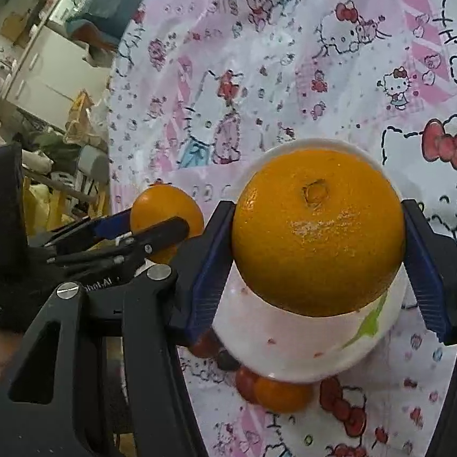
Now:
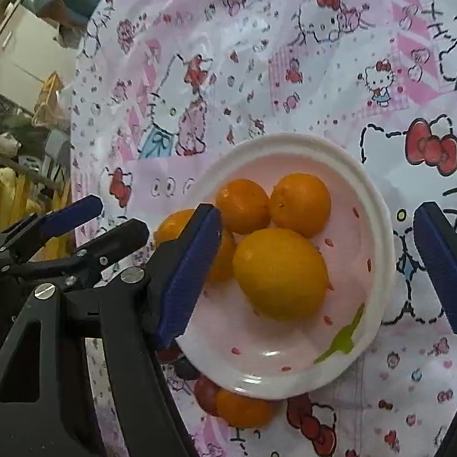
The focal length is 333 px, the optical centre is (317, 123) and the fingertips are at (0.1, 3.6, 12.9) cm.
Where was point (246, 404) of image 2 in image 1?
[281, 391]
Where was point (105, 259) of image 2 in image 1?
[149, 248]
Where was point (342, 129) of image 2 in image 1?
[364, 132]
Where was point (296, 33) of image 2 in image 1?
[319, 46]
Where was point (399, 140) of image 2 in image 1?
[416, 139]
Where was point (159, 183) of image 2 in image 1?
[198, 190]
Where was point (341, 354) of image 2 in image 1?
[367, 337]
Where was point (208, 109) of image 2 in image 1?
[241, 120]
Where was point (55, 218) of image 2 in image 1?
[105, 222]
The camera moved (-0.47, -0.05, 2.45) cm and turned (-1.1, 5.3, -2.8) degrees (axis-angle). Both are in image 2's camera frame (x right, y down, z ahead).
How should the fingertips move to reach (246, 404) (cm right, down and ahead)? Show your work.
Same point in image 1: (281, 391)
Lens distortion: too large to triangulate
Depth by eye ≈ 16.0 cm
Right of the camera ≈ -4.8 cm
Down from the camera ≈ 19.0 cm
From the fingertips = (right, down, depth) − fingertips = (-4.8, 19.0, 16.0) − (0.1, 3.6, 12.9) = (-4.9, 15.4, 3.1) cm
Would closing now pinch that exact spot? no
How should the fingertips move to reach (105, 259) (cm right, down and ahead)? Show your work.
Same point in image 1: (149, 248)
Lens distortion: too large to triangulate
Depth by eye ≈ 14.5 cm
Right of the camera ≈ -11.7 cm
Down from the camera ≈ 7.5 cm
From the fingertips = (right, down, depth) − fingertips = (-11.7, 7.5, 14.5) − (0.1, 3.6, 12.9) = (-11.8, 3.9, 1.6) cm
Would closing now pinch that exact spot? no
